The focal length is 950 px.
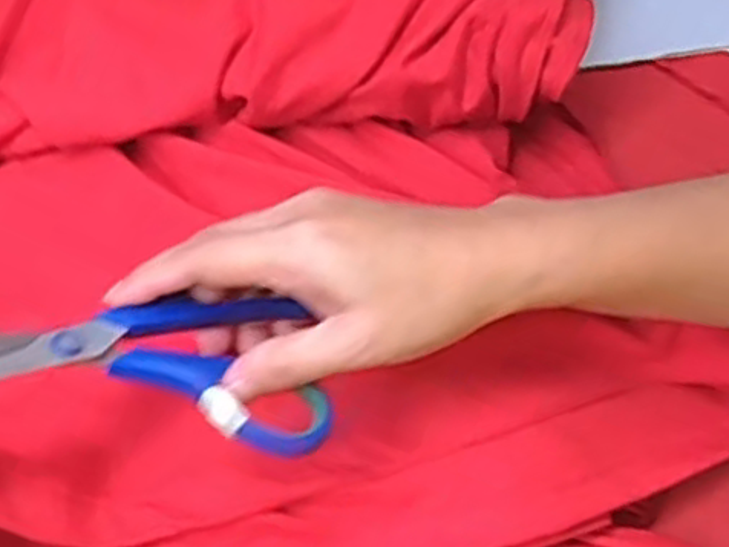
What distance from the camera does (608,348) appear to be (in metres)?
0.433

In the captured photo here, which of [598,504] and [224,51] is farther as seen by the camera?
[224,51]

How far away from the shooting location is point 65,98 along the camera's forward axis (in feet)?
1.579

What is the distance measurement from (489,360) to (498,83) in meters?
0.146

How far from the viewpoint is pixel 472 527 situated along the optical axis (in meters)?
0.405

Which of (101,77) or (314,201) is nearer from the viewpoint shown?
(314,201)

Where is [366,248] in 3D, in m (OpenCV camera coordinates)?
(0.001, -0.009, 0.344)

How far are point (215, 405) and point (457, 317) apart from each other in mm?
94

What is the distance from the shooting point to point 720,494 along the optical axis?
1.516 feet

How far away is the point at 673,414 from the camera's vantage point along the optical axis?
44.7 cm

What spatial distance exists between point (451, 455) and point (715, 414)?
14.6 centimetres

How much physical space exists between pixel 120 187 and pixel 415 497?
20.3 centimetres

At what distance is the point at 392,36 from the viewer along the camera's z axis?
465mm

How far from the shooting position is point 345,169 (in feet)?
1.627

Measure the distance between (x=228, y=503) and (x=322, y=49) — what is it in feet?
0.713

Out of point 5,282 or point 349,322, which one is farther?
point 5,282

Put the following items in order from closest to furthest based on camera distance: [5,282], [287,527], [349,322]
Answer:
[349,322] < [287,527] < [5,282]

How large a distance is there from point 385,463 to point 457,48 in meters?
0.203

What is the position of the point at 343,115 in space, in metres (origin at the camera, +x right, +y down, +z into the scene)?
(-0.010, -0.082, 0.506)

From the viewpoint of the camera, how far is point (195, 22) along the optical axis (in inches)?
18.65

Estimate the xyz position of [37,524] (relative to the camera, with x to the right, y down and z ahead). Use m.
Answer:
(-0.125, 0.097, 0.377)

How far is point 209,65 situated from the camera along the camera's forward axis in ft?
1.550

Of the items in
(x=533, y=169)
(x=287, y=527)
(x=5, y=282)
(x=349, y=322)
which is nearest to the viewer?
(x=349, y=322)
